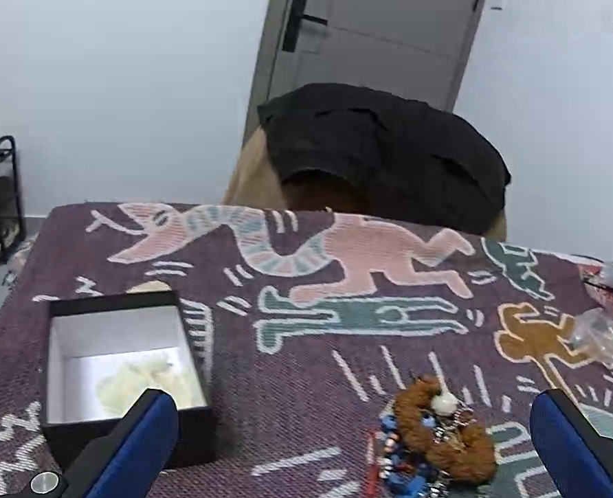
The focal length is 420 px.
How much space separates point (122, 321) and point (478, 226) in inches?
24.11

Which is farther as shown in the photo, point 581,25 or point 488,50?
point 488,50

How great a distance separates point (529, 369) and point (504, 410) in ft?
0.260

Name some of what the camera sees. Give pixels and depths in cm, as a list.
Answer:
- black garment [389,152]: 73.2 cm
- open black box [115,363]: 30.4 cm

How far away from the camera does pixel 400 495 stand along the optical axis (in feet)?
0.768

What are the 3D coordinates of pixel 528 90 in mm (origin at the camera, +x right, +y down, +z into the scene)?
(774, -580, 1286)

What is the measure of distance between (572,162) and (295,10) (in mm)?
1144

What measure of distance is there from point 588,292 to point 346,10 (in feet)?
4.636

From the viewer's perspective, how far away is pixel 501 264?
1.829ft

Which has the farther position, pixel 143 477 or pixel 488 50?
pixel 488 50

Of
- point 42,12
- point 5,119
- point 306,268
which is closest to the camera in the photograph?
point 306,268

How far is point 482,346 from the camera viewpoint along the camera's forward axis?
1.332 feet

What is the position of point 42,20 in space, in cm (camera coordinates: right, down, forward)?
(-106.6, -90.4, 125.4)

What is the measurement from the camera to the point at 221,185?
1.811 m

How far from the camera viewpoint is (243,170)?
0.726 meters

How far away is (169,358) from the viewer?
0.314 metres

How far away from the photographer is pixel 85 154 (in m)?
1.591

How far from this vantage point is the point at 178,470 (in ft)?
0.786
